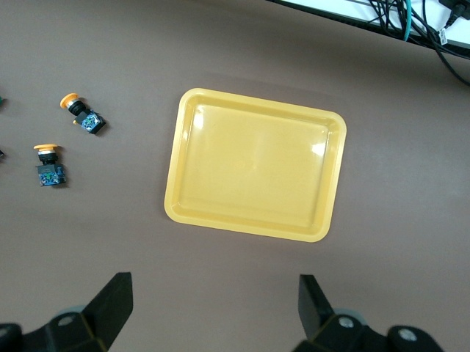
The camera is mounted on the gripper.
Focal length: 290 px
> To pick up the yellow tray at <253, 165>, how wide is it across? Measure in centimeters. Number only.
33.8
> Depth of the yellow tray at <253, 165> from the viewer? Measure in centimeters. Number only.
58.6
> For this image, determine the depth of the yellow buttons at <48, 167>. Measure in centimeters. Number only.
54.3
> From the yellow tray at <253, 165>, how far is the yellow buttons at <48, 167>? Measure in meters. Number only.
0.401
